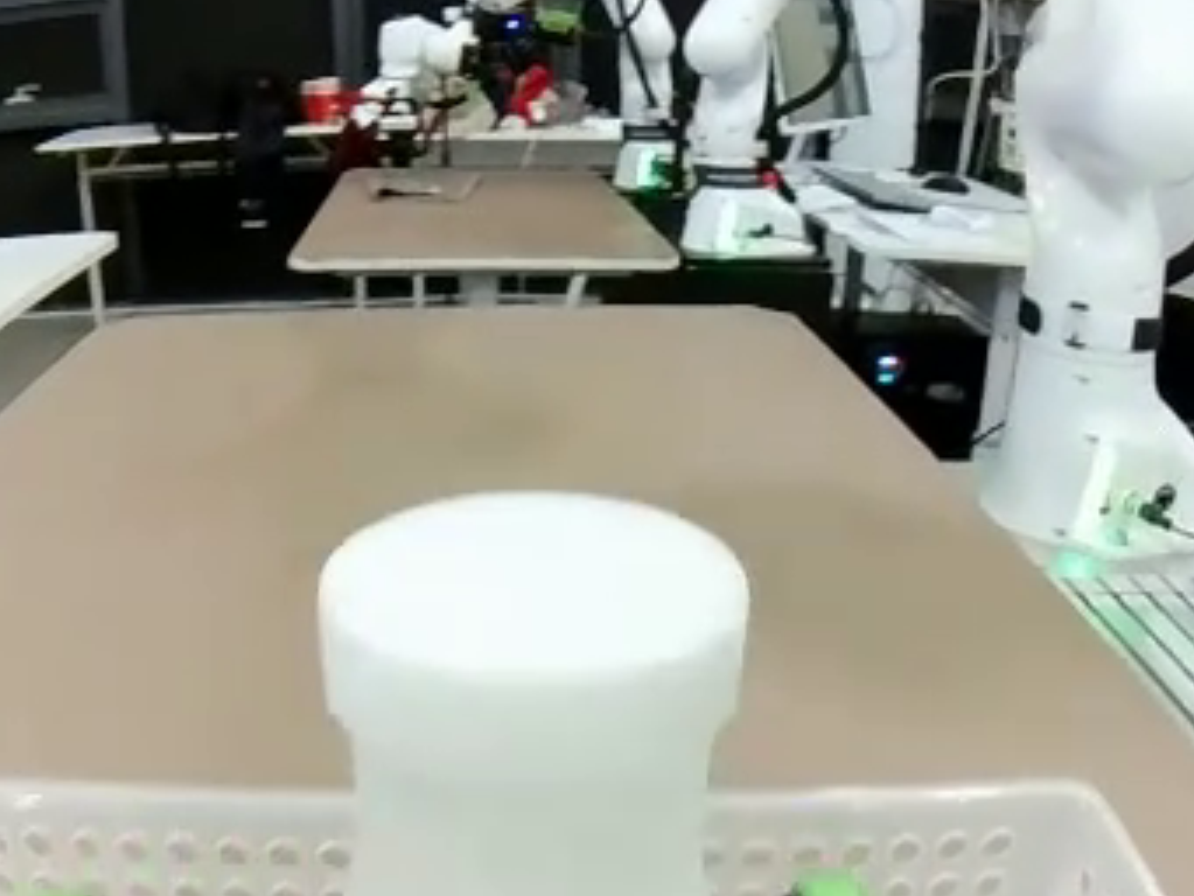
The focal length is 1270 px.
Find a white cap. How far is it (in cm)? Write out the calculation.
Position in the image: (512, 635)
Opposite edges: (323, 638), (744, 638)
Size in the image = 744 − 323 = 421 px
Actual size ≈ 4.5 cm
Depth = focal length × actual size / size in the image = 1270 × 4.5 / 421 = 13.6 cm
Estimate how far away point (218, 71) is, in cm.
451.4
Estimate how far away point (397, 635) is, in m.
0.13
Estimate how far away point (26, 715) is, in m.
0.45
